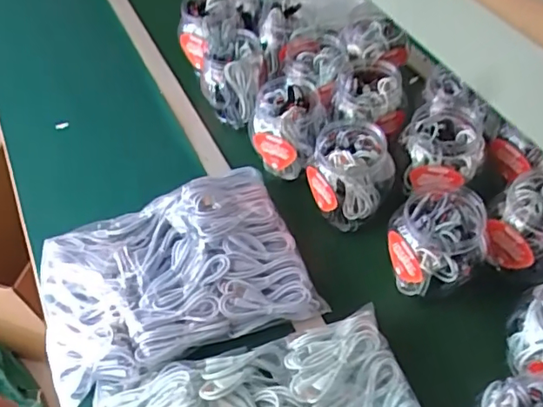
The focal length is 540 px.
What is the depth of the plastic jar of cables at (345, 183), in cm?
77.0
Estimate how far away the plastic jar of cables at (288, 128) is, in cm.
83.5
